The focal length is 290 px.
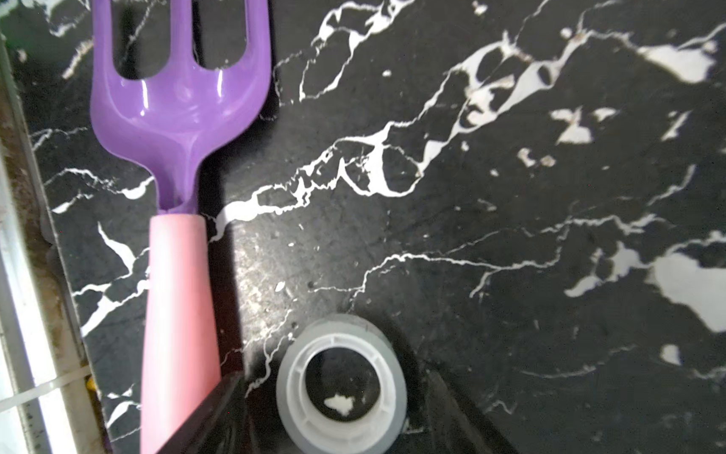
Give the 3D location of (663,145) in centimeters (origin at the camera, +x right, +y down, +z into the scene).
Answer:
(10.3, -2.6, 10.8)

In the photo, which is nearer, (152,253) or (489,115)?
(152,253)

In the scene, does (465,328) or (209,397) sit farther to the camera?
(465,328)

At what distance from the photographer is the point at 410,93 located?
0.356 ft

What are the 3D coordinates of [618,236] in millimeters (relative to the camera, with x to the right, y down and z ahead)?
(87, 3, 106)

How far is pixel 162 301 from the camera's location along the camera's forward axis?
8.3 centimetres

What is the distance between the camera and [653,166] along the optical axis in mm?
108

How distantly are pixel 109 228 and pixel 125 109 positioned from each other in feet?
0.142

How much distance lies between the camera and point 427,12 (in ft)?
0.364

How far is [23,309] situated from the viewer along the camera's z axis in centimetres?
10.1

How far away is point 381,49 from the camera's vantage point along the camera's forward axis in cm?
11.0

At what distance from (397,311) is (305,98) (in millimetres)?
82

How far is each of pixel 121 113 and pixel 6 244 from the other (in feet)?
0.240

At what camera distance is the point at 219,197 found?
0.105 m

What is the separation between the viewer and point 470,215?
10.6 centimetres

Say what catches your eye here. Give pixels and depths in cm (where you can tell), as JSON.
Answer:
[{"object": "desk", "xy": [514, 187], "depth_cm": 10.6}, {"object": "purple fork", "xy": [180, 99], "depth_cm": 9.7}, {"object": "clear grey-white tape roll", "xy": [341, 446]}]

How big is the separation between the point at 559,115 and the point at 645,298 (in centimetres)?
6.4
